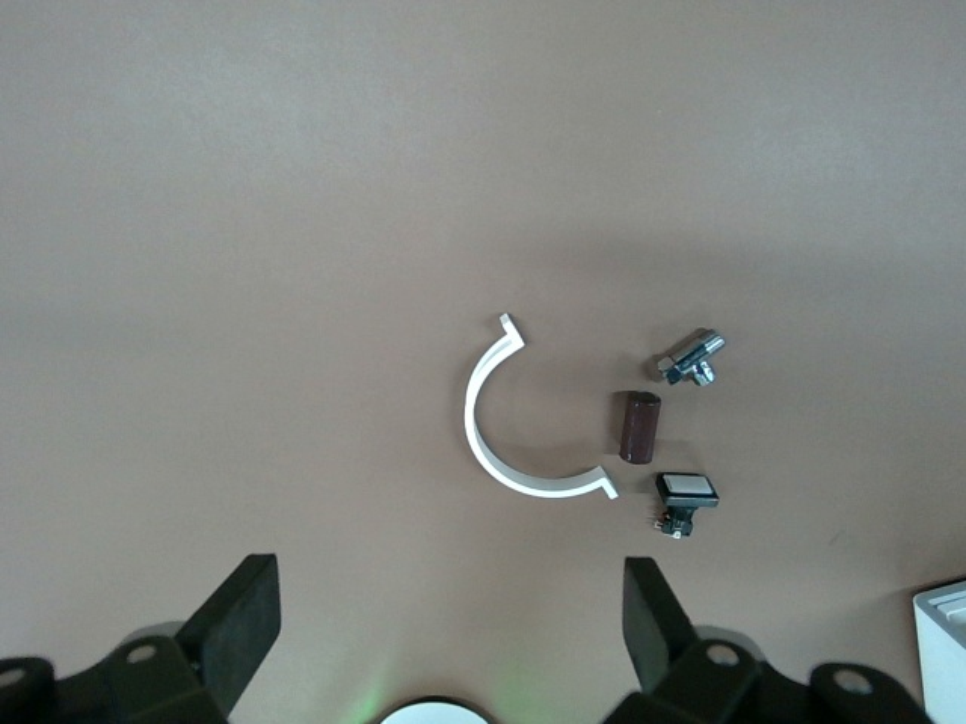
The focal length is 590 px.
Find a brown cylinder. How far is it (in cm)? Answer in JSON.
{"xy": [642, 411], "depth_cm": 51.3}
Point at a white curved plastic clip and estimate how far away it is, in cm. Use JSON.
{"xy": [581, 483], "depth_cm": 54.3}
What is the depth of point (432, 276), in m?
0.496
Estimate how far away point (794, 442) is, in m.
0.554
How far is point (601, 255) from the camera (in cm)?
49.3
